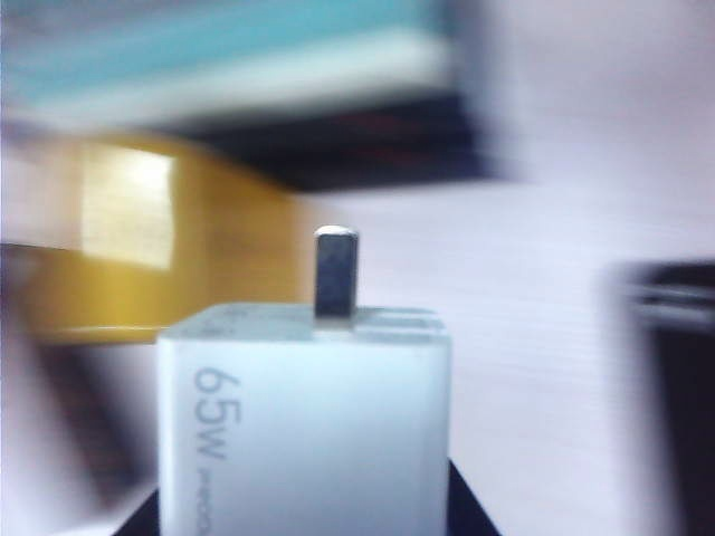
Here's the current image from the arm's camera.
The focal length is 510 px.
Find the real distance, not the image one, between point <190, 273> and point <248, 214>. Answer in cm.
Approx. 4.3 centimetres.
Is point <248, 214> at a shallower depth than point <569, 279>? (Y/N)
Y.
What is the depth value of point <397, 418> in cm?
Approx. 8.0 centimetres.
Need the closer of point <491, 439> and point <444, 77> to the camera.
Point <444, 77>.
